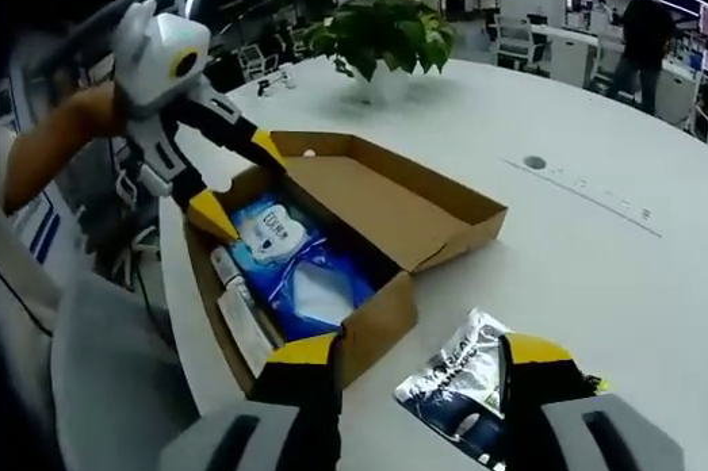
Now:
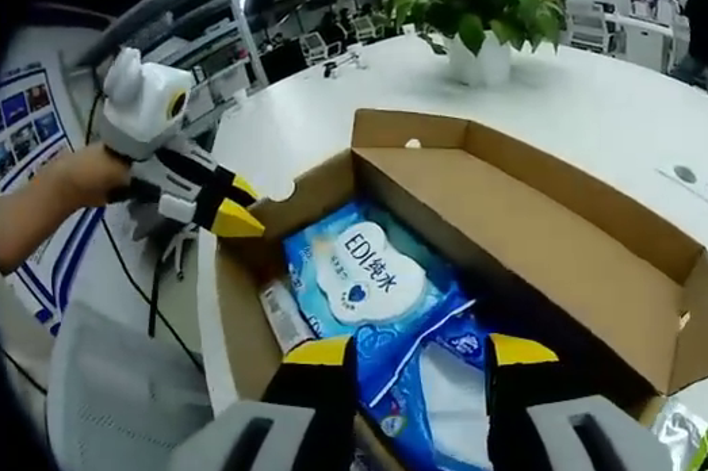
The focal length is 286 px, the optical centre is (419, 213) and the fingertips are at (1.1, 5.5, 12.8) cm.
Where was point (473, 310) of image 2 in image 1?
[327, 244]
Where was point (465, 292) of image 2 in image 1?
[323, 235]
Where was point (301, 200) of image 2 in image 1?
[236, 192]
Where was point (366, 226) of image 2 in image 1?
[276, 207]
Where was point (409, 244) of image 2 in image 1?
[299, 214]
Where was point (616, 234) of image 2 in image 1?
[441, 204]
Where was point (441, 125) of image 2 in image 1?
[331, 139]
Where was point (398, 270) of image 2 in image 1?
[291, 228]
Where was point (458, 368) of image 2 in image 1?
[316, 272]
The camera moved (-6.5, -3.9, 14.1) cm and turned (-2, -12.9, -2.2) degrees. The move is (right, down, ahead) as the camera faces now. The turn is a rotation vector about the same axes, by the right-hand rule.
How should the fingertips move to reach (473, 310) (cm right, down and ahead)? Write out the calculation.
In image 1: (327, 244)
Lens distortion: too large to triangulate
Depth ≈ 16.2 cm
Right of the camera ≈ 3.2 cm
Down from the camera ≈ 5.9 cm
From the fingertips = (right, down, depth) - fingertips = (3.2, 5.9, 16.2) - (1.1, 5.5, 12.8) = (2.1, 0.4, 3.4) cm
Between the fingers? no
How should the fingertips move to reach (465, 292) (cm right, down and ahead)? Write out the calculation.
In image 1: (323, 235)
Lens distortion: too large to triangulate
Depth ≈ 17.0 cm
Right of the camera ≈ 2.9 cm
Down from the camera ≈ 4.9 cm
From the fingertips = (right, down, depth) - fingertips = (2.9, 4.9, 17.0) - (1.1, 5.5, 12.8) = (1.8, -0.6, 4.2) cm
Between the fingers? no
